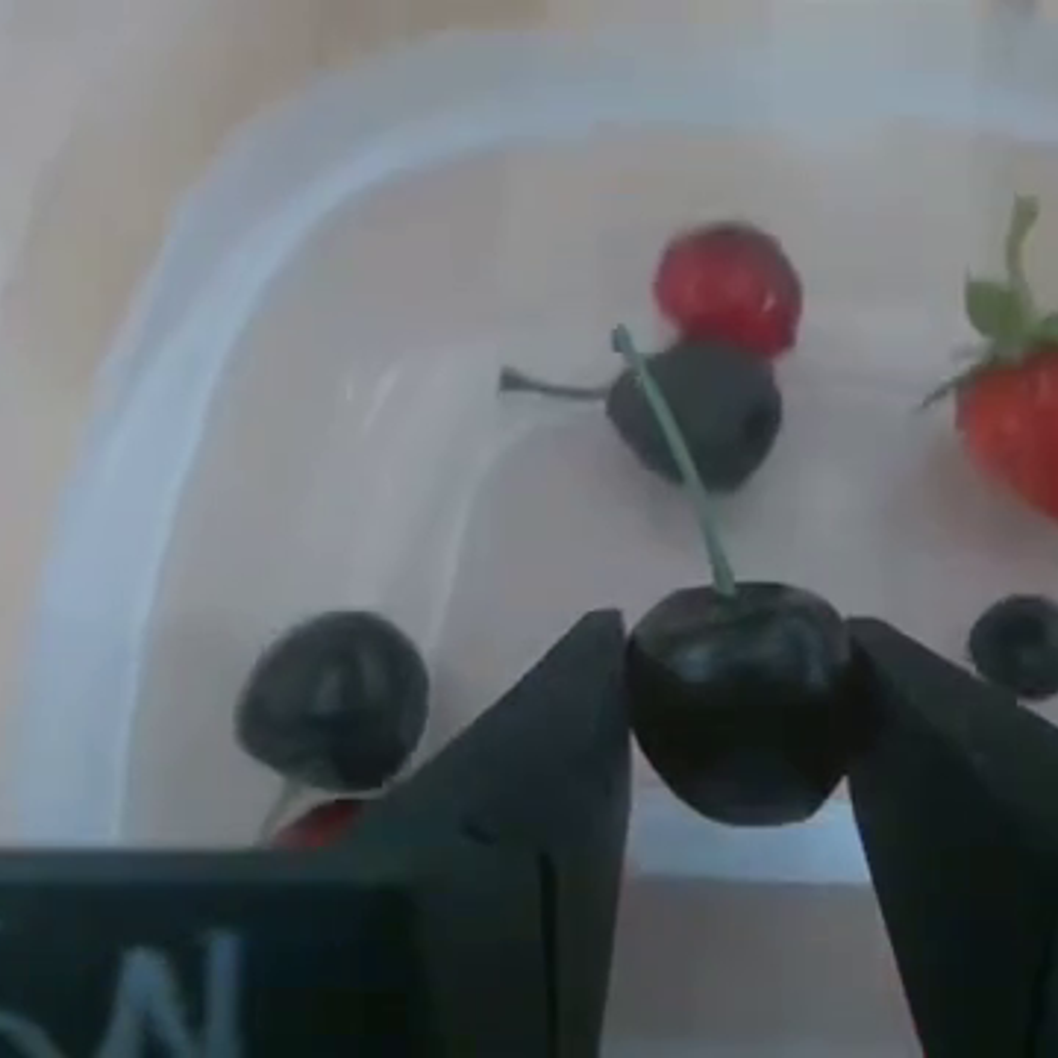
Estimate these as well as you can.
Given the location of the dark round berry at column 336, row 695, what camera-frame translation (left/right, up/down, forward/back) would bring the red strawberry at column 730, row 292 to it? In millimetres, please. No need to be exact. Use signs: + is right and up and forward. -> (-55, -63, -44)
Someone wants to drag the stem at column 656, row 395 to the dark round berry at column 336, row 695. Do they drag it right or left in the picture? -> left
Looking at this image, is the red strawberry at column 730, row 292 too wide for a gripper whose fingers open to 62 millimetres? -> nope
